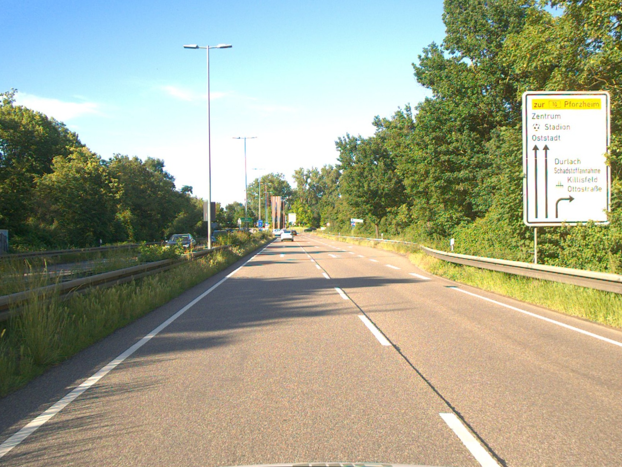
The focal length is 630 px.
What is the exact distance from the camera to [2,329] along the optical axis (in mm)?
7762

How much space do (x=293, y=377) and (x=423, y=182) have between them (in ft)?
120

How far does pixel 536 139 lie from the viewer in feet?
51.8

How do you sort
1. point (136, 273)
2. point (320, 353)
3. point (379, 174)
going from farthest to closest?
point (379, 174), point (136, 273), point (320, 353)

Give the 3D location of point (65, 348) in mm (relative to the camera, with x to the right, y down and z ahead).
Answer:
(-2978, 1327, 7603)

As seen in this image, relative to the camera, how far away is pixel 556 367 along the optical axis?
714cm

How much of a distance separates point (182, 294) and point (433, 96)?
2584 centimetres

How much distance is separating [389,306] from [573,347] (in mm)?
4790

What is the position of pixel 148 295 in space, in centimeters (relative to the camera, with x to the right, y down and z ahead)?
(-317, 115, 1224)

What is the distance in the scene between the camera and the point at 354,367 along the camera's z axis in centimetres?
715

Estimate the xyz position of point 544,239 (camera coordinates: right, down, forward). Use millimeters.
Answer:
(6700, 154, 18004)

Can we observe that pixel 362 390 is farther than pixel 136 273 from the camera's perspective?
No

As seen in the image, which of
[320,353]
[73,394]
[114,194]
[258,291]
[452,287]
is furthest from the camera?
[114,194]

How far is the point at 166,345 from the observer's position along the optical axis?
329 inches

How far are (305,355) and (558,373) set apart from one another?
2.95 m

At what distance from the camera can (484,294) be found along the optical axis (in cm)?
1512

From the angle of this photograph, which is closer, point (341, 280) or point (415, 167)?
point (341, 280)

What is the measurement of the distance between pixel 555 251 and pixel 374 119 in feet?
185

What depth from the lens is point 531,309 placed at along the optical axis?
40.4ft

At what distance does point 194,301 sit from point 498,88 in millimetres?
25486

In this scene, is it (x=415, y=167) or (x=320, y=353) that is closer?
(x=320, y=353)

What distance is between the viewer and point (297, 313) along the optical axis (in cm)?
1161

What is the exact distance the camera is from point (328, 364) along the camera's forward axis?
7284 mm
